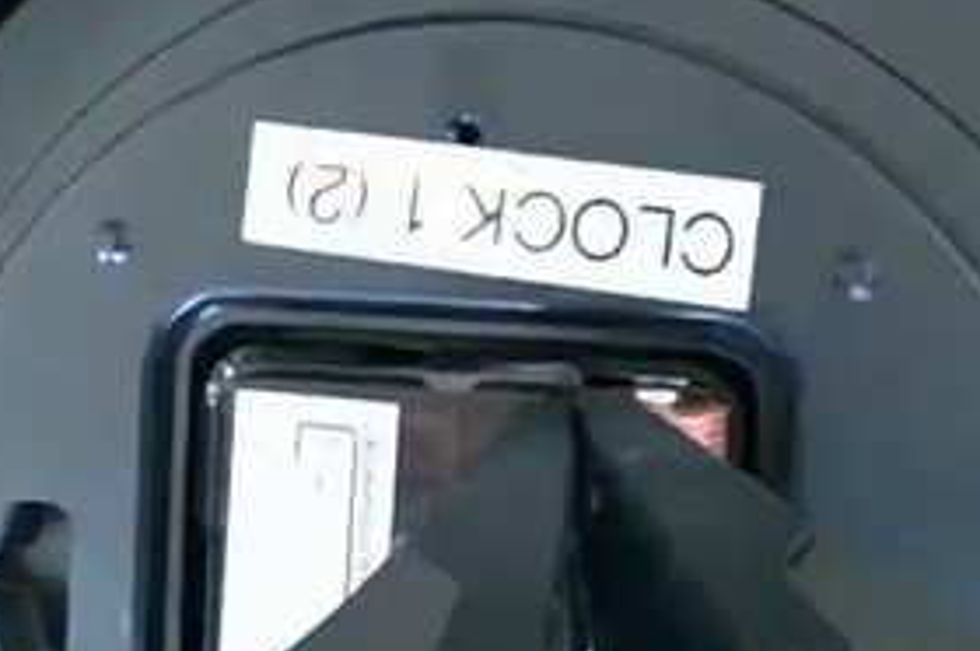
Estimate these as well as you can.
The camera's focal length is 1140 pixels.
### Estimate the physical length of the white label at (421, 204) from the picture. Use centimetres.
around 5.3 cm

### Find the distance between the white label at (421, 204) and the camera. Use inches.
Close to 4.7 in.

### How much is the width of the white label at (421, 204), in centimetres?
1.3 cm wide.

